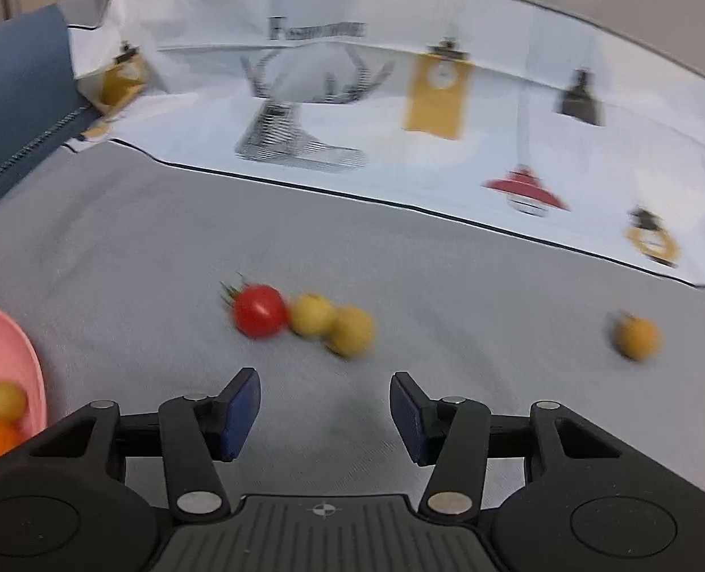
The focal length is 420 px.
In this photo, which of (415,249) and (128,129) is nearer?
(415,249)

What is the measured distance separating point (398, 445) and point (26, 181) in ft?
1.332

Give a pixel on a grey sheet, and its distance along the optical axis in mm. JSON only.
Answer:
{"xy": [113, 262], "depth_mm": 269}

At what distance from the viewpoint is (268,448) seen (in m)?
0.193

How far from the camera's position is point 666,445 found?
19.9 cm

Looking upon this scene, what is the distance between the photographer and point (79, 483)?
0.053 meters

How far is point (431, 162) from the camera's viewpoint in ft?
1.272

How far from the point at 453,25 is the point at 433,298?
30.4 cm

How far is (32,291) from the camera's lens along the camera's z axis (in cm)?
23.8

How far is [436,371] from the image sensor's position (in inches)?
9.20

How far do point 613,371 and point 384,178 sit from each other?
0.244m

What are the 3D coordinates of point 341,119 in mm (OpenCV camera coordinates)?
(-10, -172, 416)

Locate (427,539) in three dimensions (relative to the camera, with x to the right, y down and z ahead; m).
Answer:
(0.011, 0.035, 0.051)

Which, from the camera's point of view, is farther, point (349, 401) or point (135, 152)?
point (135, 152)

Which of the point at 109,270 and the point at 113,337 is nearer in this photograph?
the point at 113,337

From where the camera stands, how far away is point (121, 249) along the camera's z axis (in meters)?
0.278

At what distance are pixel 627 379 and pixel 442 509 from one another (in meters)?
0.245

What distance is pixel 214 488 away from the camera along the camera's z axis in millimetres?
61
